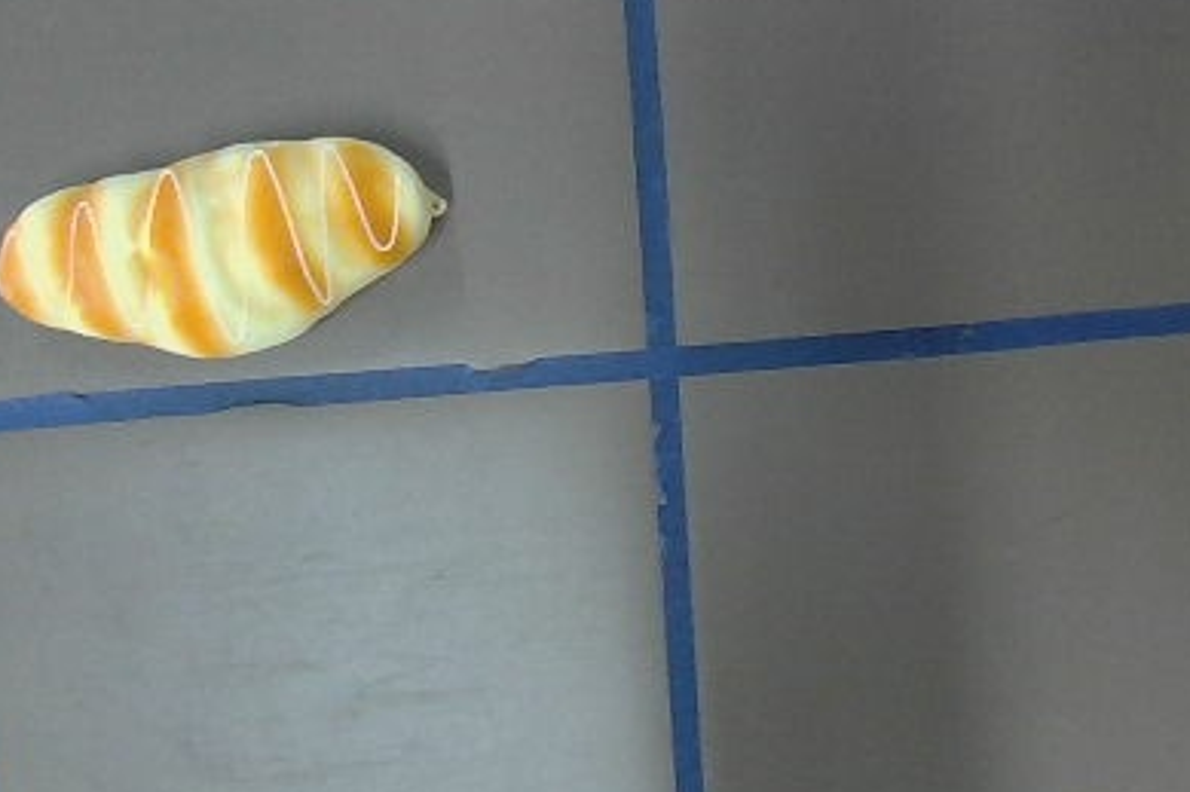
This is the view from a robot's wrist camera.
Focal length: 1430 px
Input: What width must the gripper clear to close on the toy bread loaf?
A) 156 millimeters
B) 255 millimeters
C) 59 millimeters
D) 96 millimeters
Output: C
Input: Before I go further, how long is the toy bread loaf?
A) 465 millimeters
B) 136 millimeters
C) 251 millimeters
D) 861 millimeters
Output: B
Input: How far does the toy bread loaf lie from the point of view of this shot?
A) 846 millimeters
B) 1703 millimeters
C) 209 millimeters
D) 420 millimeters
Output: D
